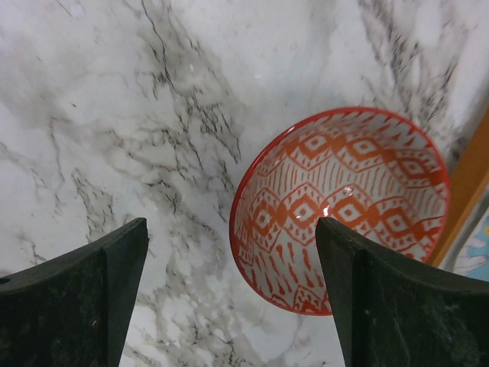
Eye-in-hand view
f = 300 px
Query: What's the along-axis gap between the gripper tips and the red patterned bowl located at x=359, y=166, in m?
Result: 0.044 meters
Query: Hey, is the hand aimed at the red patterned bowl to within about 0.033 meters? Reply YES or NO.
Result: NO
